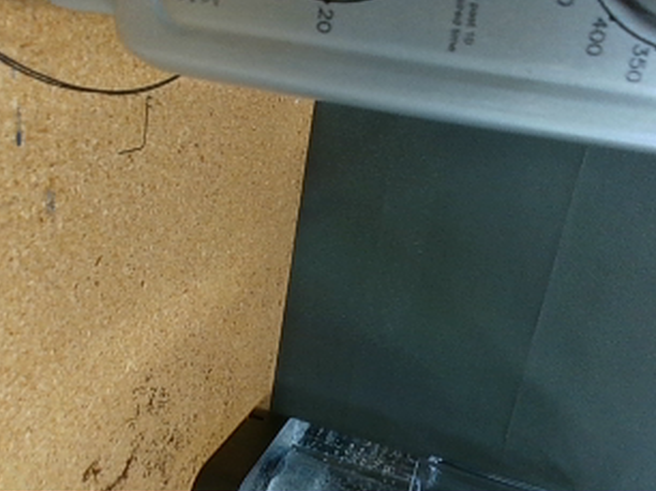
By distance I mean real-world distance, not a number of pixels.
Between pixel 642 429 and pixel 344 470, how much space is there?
0.217 m

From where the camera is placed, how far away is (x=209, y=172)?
348 mm

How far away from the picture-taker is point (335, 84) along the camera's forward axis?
0.121 metres

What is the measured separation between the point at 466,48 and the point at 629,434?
44.5cm

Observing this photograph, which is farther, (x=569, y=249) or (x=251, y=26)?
(x=569, y=249)

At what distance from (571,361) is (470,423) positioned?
0.310ft

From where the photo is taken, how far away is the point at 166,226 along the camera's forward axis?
317 mm

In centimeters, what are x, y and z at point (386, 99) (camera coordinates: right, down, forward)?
(1.1, -2.7, 12.0)

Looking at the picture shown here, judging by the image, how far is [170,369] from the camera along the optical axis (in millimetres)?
357

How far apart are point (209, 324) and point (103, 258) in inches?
5.13

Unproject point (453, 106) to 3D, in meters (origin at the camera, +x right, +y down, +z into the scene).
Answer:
(0.023, -0.025, 0.118)

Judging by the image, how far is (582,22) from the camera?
0.364 ft

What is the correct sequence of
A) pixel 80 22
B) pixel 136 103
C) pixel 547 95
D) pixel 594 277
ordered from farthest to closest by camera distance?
1. pixel 594 277
2. pixel 136 103
3. pixel 80 22
4. pixel 547 95

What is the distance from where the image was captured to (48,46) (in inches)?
8.48

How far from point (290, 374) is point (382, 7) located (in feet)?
1.519

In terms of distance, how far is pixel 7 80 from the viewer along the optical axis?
0.202 meters

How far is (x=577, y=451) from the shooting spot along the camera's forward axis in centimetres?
49.4

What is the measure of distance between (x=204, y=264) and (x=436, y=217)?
0.185 m

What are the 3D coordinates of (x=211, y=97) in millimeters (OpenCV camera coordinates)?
(-59, -75, 332)

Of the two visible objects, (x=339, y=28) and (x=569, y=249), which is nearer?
(x=339, y=28)

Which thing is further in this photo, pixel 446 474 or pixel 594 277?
pixel 446 474

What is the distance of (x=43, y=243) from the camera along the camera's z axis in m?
0.236

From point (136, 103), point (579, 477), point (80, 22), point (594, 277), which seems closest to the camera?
point (80, 22)
